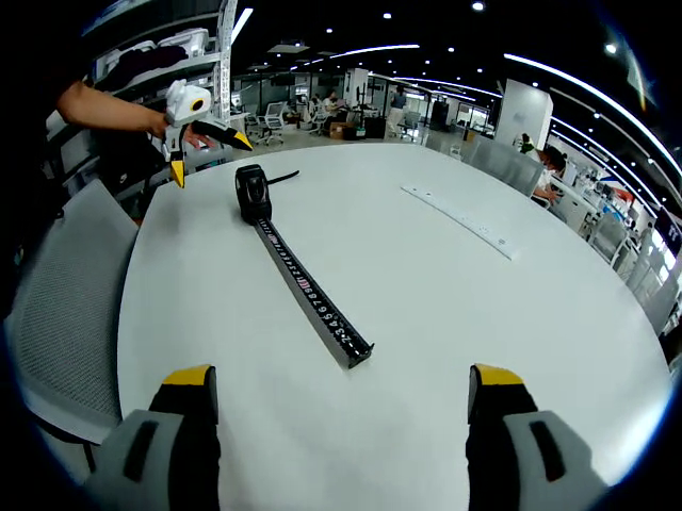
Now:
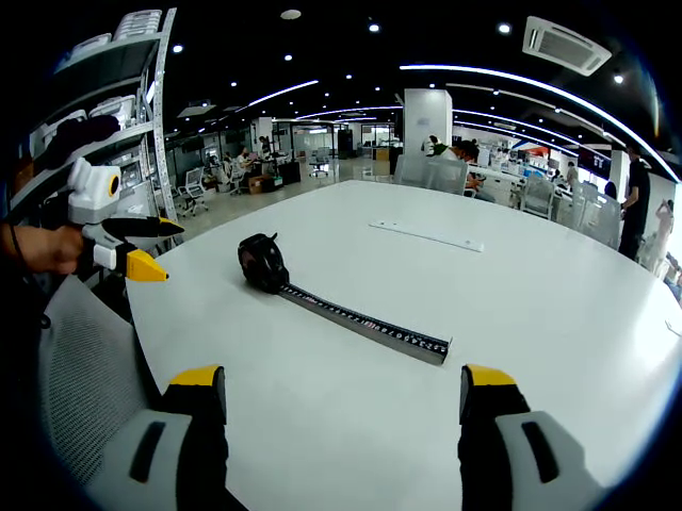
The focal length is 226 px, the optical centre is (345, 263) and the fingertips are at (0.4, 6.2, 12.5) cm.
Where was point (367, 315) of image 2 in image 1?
[309, 273]
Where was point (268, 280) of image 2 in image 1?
[246, 209]
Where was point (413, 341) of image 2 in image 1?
[333, 323]
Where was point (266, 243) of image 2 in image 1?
[253, 173]
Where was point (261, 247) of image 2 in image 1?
[247, 176]
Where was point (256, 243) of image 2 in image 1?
[245, 171]
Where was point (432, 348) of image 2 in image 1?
[346, 344]
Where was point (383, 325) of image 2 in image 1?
[316, 290]
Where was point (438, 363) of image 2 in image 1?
[345, 365]
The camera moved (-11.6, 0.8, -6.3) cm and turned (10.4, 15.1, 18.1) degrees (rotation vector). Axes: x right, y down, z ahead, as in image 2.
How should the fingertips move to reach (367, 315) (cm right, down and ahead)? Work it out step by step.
Match in image 1: (309, 273)
Lens distortion: small
Corrected for the turn = (309, 273) rotated by (-10.4, -15.1, -18.1) degrees = (255, 339)
Parallax in x = 255 - 367 = -112 px
Pixels from centre = 255 - 345 = -90 px
Depth = (focal length × move right - pixels from centre × move ahead) / parallax = (226 × (-11.6) - (-90) × (-6.3)) / (-112) = (-2621.6 - 567) / (-112) = -3188.6 / (-112) = 28.5 cm
Right of the camera = (x - centre x) × depth / focal length = (367 - 345) × 28.5 / 226 = 2.8 cm
Down from the camera = (y - centre y) × depth / focal length = (315 - 263) × 28.5 / 226 = 6.6 cm
Offset = (right, down, depth) - fingertips = (2.8, 6.6, 28.5) - (0.4, 6.2, 12.5) = (2.4, 0.4, 16.0) cm
Between the fingers? no
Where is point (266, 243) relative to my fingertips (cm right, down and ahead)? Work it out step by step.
Match in image 1: (253, 173)
Lens distortion: too large to triangulate
Estimated depth ≈ 33.5 cm
Right of the camera ≈ -12.1 cm
Down from the camera ≈ -3.1 cm
Offset = (right, down, depth) - fingertips = (-12.1, -3.1, 33.5) - (0.4, 6.2, 12.5) = (-12.5, -9.3, 21.0) cm
Between the fingers? no
